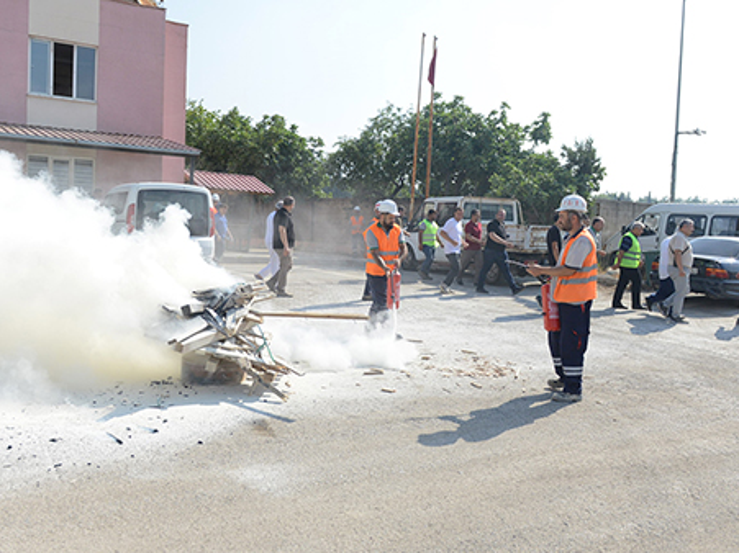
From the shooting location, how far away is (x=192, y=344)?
5329mm

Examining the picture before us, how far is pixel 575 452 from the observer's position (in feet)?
15.7

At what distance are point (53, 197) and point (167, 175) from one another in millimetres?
14869

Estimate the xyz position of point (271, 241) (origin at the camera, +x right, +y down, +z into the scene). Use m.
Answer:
(-1.69, -0.61, 11.49)

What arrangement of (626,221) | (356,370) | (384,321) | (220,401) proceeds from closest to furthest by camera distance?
(220,401) → (356,370) → (384,321) → (626,221)

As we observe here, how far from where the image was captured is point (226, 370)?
227 inches

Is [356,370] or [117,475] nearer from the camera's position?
[117,475]

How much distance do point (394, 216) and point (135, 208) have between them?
5.11m

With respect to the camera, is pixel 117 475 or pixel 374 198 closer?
pixel 117 475

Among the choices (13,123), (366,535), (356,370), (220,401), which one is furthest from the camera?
(13,123)

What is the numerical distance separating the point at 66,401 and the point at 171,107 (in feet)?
59.9

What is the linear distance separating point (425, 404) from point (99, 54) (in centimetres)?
1721

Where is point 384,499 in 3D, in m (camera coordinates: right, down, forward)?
(0.08, 1.28, 3.82)

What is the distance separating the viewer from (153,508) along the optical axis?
354 centimetres

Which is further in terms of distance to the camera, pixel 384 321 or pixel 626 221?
pixel 626 221

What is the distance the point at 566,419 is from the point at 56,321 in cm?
434

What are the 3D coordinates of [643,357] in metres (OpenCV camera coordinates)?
(3.44, 1.02, 8.46)

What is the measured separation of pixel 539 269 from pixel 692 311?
8213 millimetres

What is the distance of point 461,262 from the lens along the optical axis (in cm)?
1447

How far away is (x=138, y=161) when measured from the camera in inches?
775

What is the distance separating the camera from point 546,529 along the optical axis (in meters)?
3.56

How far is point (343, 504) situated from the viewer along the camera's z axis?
12.2 ft

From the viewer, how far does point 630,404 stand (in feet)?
20.3
